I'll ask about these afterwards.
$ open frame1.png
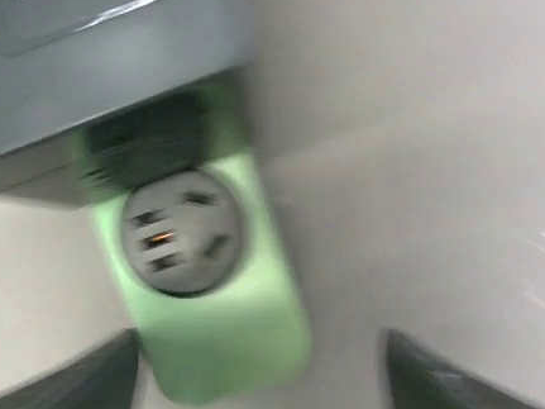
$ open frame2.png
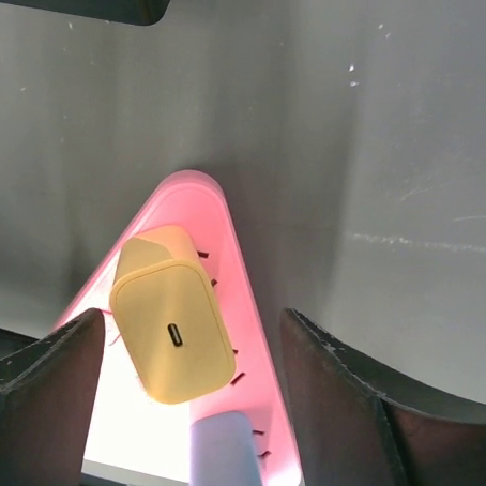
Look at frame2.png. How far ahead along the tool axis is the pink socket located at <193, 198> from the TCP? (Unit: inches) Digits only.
1.2
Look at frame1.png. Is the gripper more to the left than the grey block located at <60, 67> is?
nope
